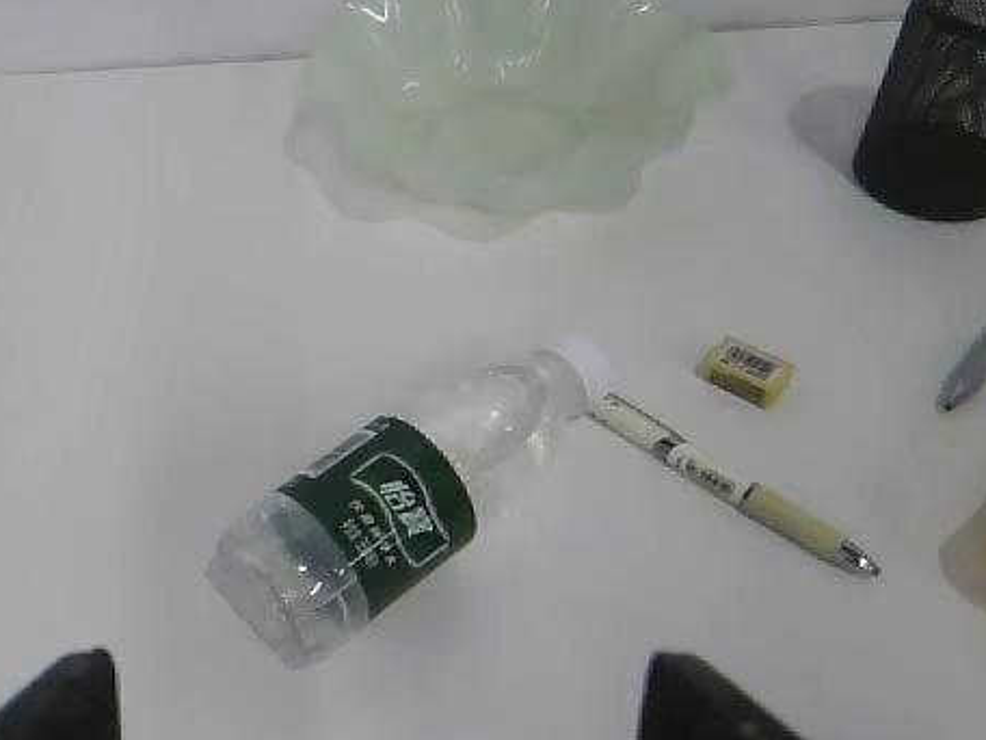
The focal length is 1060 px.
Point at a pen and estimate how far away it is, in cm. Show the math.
Pixel: (751, 498)
Edges: (597, 403), (877, 575)
Apparent span = sqrt((877 - 597)^2 + (575 - 403)^2) = 329 px
Physical span ≈ 12.7 cm
Distance = focal length * physical span / apparent span = 1060 * 12.7 / 329 = 40.9 cm
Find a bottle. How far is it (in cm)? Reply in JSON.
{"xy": [362, 524], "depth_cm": 36.4}
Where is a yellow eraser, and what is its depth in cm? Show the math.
Pixel: (736, 364)
Edges: (710, 352), (783, 389)
Apparent span = sqrt((783 - 710)^2 + (389 - 352)^2) = 82 px
Physical span ≈ 3.4 cm
Distance = focal length * physical span / apparent span = 1060 * 3.4 / 82 = 44.0 cm
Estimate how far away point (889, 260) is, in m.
0.520
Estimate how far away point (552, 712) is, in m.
0.374
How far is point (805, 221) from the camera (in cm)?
54.2
